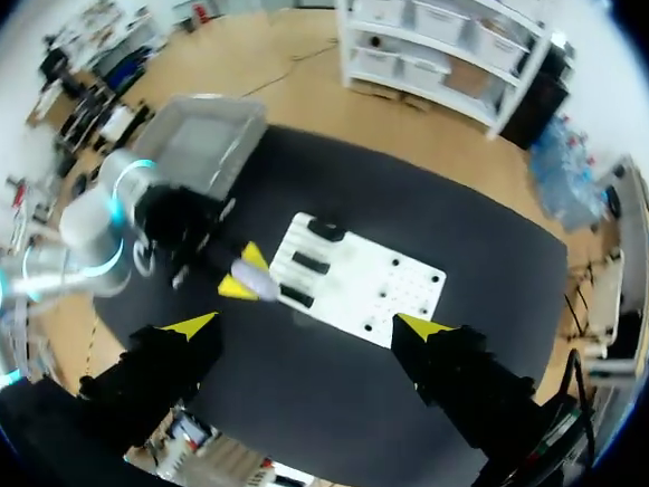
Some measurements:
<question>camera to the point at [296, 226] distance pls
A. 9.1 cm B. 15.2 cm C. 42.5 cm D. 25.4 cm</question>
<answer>C. 42.5 cm</answer>
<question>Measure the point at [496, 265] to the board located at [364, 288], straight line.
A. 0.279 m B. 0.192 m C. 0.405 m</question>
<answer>A. 0.279 m</answer>
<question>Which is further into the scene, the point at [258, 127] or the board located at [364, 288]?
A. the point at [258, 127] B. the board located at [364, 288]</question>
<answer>A. the point at [258, 127]</answer>
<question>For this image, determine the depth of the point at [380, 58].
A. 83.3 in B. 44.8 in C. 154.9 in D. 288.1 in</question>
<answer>B. 44.8 in</answer>
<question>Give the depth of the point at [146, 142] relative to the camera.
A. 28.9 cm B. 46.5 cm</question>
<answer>B. 46.5 cm</answer>
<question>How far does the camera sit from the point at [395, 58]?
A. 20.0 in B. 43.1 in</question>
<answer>B. 43.1 in</answer>
